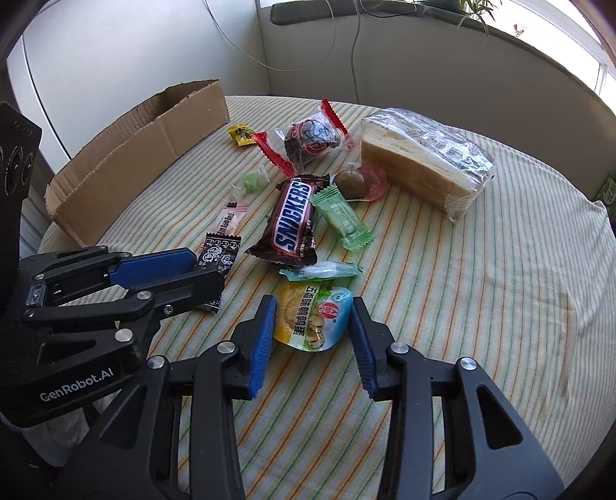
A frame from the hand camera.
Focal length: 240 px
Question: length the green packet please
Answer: 1.9 inches

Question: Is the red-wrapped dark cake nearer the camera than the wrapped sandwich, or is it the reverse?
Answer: The wrapped sandwich

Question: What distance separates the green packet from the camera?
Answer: 6.0 inches

